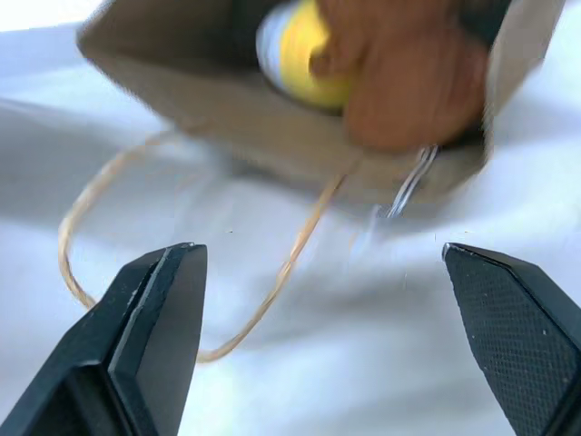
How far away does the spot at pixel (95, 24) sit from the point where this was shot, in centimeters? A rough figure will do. 15 cm
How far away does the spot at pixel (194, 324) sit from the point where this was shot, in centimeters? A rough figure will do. 9 cm
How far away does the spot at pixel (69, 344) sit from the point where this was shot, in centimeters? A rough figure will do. 6 cm
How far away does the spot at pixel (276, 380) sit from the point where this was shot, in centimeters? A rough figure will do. 14 cm
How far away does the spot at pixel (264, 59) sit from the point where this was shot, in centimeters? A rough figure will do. 19 cm
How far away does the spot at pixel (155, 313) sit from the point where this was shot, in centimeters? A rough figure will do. 6 cm
